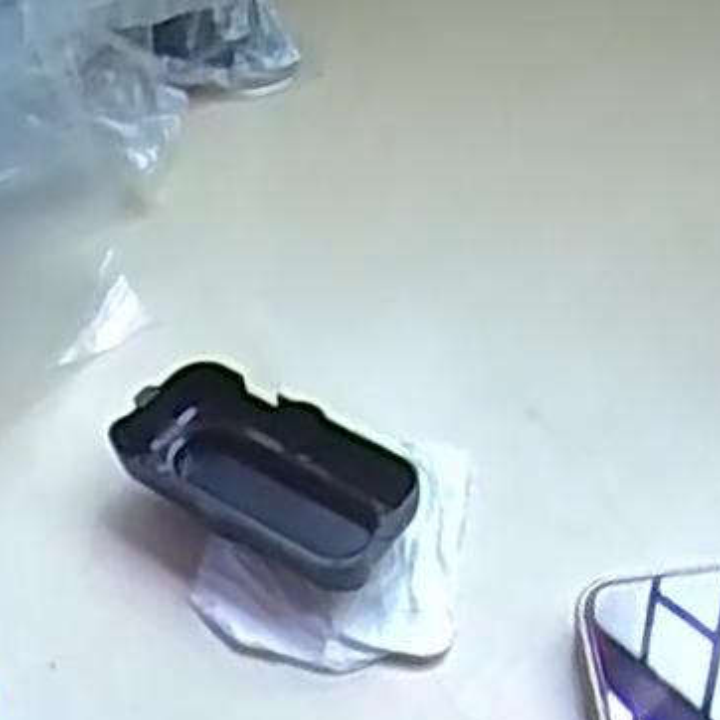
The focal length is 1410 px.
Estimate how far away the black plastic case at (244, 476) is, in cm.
49.0
